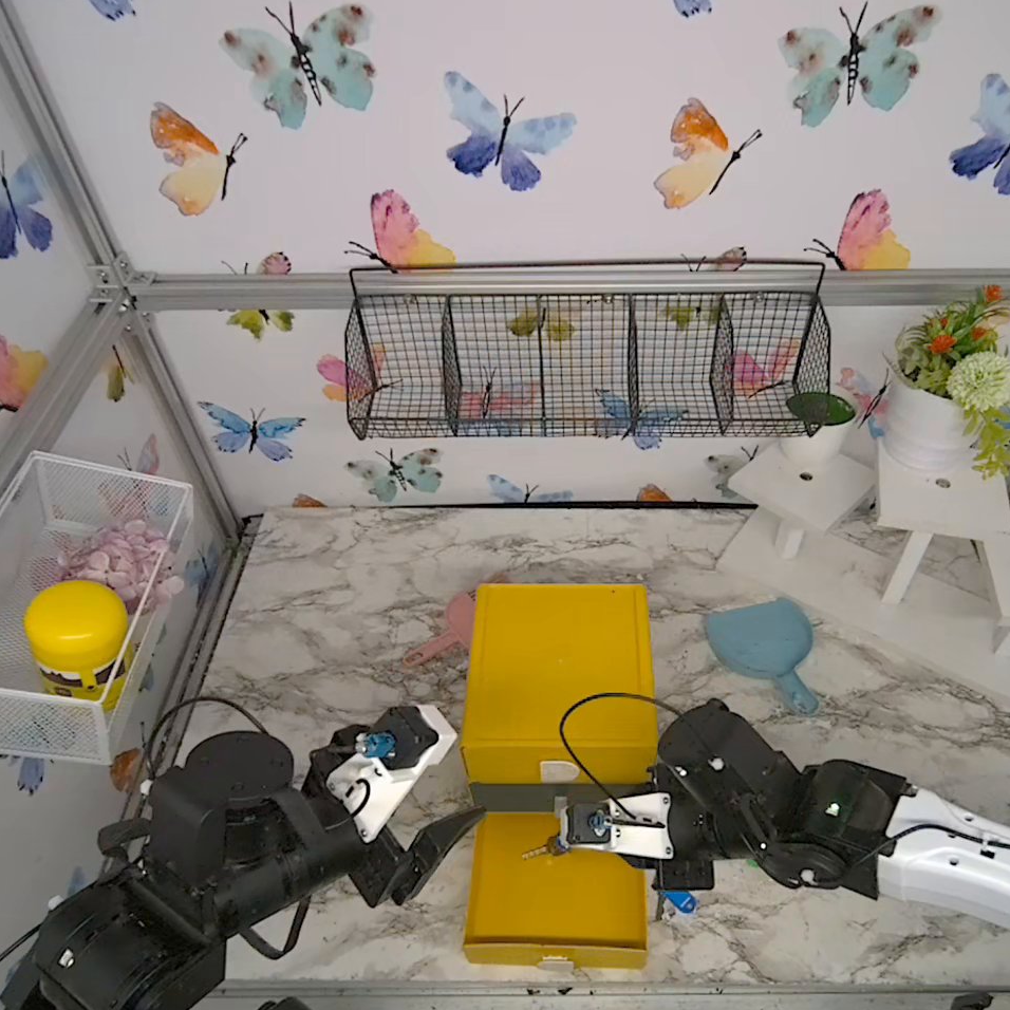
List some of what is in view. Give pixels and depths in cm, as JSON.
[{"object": "white wire mesh basket", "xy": [42, 644], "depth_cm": 64.3}, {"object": "white pot with flowers", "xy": [949, 403], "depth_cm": 86.7}, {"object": "small white pot green plant", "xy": [822, 421], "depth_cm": 102.8}, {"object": "pink flower bunch", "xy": [133, 558], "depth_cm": 70.4}, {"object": "yellow lidded jar", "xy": [75, 632], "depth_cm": 64.4}]
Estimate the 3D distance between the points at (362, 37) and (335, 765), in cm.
70.8
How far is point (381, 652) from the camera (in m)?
1.085
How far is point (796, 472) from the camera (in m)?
1.072
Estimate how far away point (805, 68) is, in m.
0.806
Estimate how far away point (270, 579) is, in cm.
117.6
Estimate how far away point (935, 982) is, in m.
0.824
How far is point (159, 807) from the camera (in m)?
0.425
